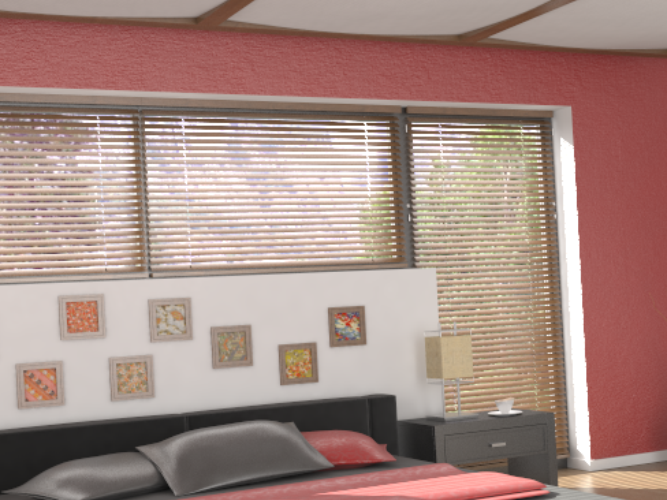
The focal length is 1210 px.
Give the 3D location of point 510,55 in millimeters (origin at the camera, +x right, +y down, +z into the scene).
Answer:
(991, -1088, 6768)

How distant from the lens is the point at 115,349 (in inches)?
223

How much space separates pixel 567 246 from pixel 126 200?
2549 mm

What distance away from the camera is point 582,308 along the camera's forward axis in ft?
22.5

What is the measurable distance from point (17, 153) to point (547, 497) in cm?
305

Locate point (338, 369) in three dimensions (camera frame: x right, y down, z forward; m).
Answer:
(0.03, 0.60, 6.11)

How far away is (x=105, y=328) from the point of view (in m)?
5.66

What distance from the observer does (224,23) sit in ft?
18.9

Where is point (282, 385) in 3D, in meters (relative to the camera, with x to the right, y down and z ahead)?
(-0.25, 0.67, 5.98)

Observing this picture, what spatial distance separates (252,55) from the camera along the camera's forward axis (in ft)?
20.1

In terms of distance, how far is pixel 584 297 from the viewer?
687 cm

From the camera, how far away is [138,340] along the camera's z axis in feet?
18.7

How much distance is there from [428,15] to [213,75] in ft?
3.81

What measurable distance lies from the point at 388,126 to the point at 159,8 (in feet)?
5.48

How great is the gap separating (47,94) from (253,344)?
1528 mm

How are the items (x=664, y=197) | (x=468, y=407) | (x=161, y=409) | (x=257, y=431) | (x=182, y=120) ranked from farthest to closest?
(x=664, y=197)
(x=468, y=407)
(x=182, y=120)
(x=161, y=409)
(x=257, y=431)

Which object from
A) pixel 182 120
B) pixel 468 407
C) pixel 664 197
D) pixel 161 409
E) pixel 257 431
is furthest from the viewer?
pixel 664 197

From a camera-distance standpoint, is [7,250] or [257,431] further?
[7,250]

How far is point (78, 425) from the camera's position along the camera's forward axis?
17.7 feet

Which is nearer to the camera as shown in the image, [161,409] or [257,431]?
[257,431]

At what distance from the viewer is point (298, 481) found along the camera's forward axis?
16.5 ft

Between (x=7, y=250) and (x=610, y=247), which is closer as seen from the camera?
(x=7, y=250)

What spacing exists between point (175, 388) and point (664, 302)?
3.05m
